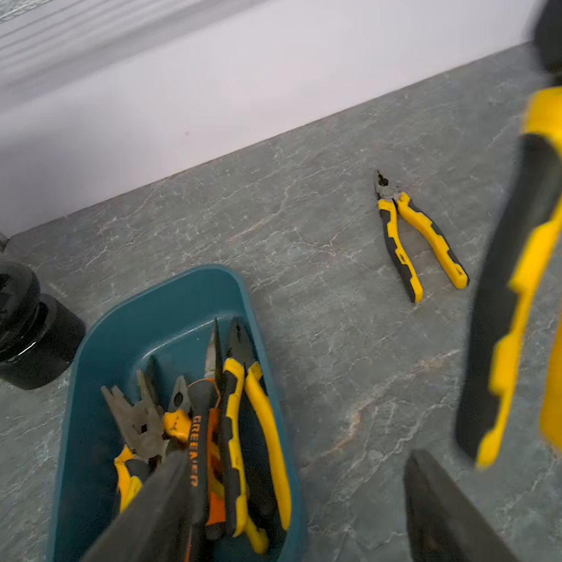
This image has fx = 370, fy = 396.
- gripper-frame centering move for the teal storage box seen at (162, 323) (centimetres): 13 left, 13 down
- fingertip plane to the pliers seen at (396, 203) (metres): 0.32
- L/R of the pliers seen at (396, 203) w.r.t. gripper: right
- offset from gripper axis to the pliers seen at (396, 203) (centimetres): 12 right, 4 down
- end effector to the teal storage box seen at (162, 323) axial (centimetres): 25
